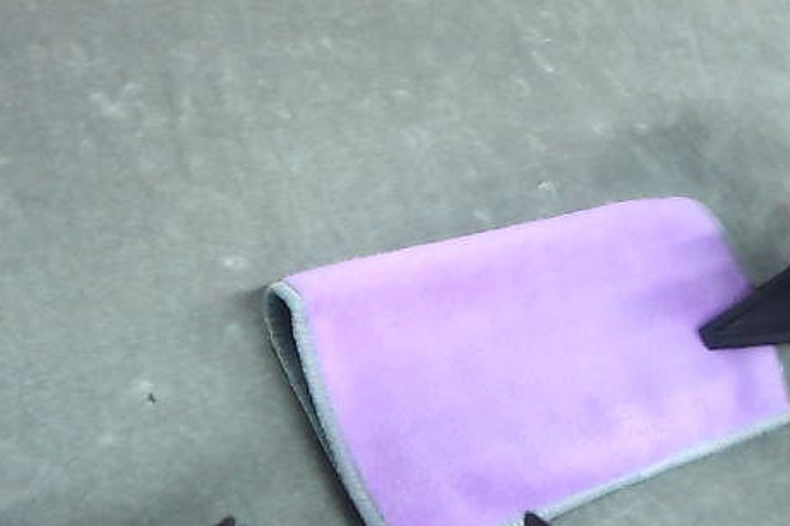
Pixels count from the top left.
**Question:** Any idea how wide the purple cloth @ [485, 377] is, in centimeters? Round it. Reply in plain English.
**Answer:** The real-world width of the purple cloth @ [485, 377] is close to 12 centimeters.

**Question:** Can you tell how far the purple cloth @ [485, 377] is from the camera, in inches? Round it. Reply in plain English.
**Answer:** Measured from the camera, the purple cloth @ [485, 377] is 13 inches away.

